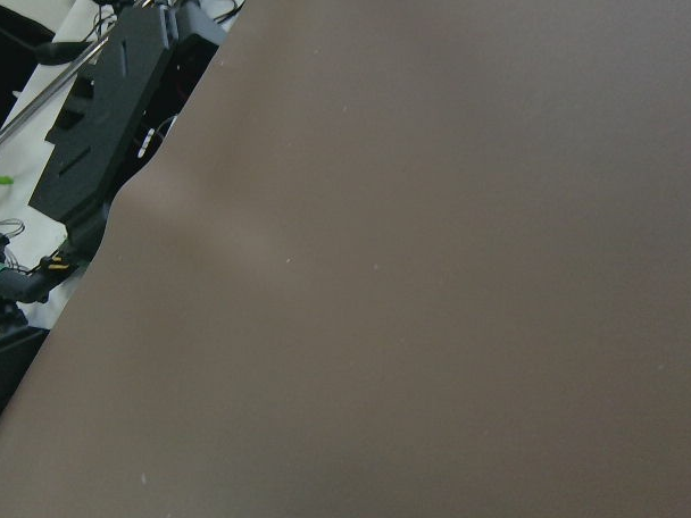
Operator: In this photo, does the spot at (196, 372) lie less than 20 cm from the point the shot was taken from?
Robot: No
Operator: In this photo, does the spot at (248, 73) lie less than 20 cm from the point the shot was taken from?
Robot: No
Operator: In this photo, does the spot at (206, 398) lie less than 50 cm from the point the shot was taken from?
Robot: Yes
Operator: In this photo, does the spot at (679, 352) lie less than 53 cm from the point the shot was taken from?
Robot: Yes
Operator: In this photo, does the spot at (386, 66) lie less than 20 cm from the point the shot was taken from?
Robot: No
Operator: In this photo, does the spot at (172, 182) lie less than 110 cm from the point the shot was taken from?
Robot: Yes
